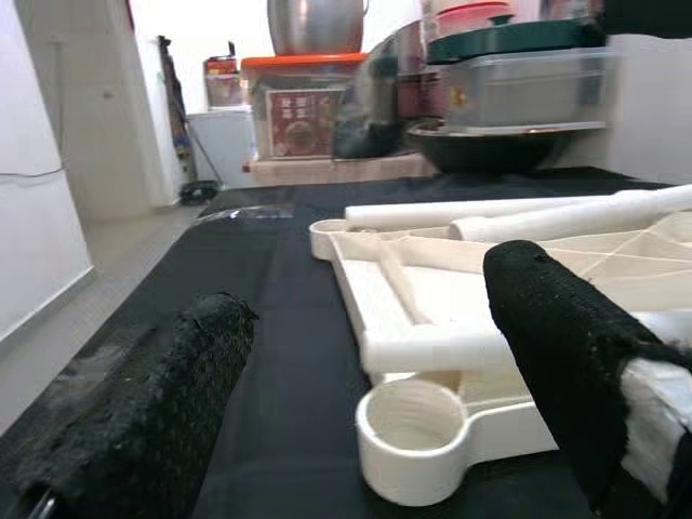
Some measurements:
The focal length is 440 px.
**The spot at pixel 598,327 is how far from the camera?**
about 67 millimeters

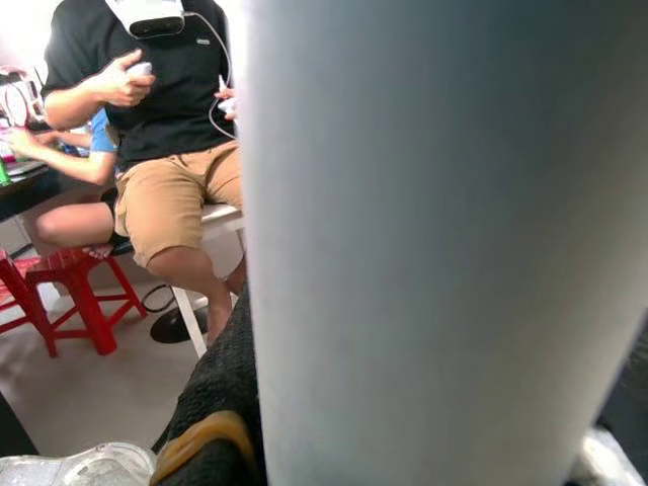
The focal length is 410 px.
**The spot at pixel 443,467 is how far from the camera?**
about 61 millimeters

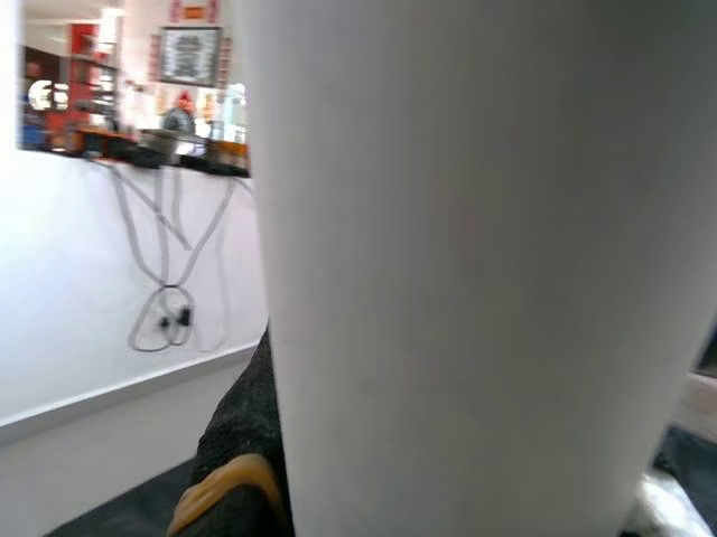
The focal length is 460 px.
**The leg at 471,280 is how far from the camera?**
about 50 millimeters

